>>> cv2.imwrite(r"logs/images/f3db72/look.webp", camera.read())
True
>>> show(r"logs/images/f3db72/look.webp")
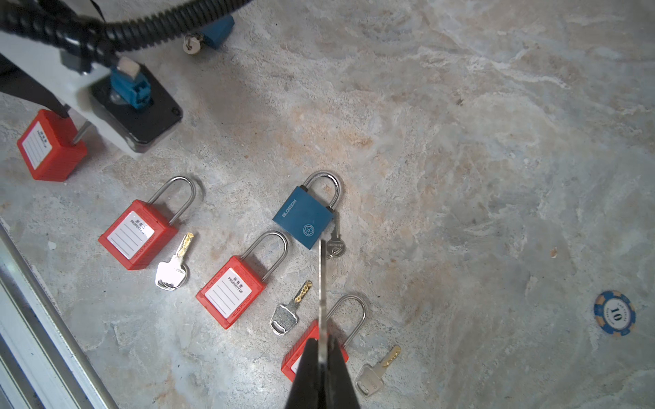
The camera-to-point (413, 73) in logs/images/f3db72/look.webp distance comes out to 25.5cm.
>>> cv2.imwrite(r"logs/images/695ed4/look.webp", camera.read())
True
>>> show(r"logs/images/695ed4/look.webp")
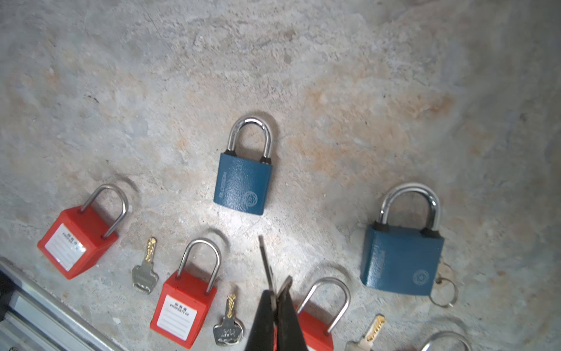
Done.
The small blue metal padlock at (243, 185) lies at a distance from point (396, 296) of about 14.0cm.
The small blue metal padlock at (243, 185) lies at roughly 13.5cm from the camera.
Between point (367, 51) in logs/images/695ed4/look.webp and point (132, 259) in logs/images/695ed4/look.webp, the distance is 23.7cm.
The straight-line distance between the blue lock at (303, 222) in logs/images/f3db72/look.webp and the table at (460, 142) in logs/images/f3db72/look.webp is 18.9cm.
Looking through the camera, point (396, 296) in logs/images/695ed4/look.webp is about 14.9cm away.
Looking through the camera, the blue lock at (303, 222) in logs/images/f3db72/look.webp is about 21.1cm away.
